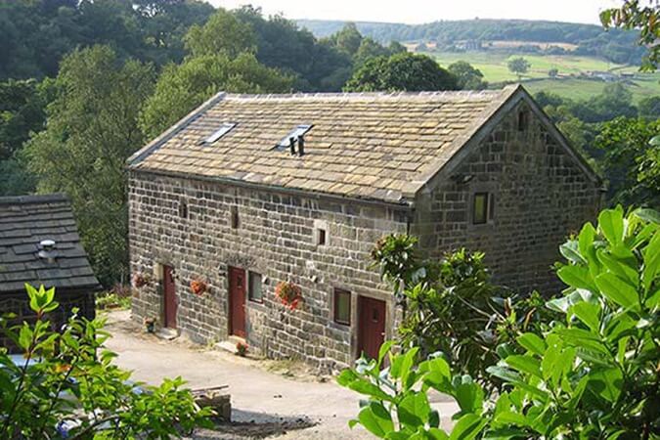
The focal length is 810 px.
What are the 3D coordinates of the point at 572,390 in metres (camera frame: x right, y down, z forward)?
(0.56, 0.40, 1.87)

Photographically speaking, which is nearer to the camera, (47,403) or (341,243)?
(47,403)

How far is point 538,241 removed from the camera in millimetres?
18203

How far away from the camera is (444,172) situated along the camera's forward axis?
1573 cm

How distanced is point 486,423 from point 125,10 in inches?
3046

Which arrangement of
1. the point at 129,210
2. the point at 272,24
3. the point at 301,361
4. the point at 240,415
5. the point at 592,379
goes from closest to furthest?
the point at 592,379 → the point at 240,415 → the point at 301,361 → the point at 129,210 → the point at 272,24

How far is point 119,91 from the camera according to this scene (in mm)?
36688

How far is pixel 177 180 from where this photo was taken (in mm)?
21312

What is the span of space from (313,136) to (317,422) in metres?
8.17

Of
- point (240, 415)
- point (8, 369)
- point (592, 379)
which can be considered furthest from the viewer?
point (240, 415)

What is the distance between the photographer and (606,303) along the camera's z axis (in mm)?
1954

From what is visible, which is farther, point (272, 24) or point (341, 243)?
point (272, 24)

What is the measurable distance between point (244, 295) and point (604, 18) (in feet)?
38.1

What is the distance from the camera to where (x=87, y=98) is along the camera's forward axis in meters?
36.2

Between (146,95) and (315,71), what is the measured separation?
31.8 meters

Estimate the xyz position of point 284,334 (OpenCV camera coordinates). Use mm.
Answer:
(-1065, 2662, 18703)

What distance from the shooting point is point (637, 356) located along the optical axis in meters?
1.93

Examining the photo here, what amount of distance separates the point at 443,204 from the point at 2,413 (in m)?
12.8

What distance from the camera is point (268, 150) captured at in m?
20.0

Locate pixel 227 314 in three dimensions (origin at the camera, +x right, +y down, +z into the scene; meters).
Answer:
(-2.59, 2.38, 20.34)

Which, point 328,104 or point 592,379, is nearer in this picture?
point 592,379

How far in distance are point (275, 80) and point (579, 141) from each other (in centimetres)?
1875

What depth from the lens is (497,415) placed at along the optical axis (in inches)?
73.8
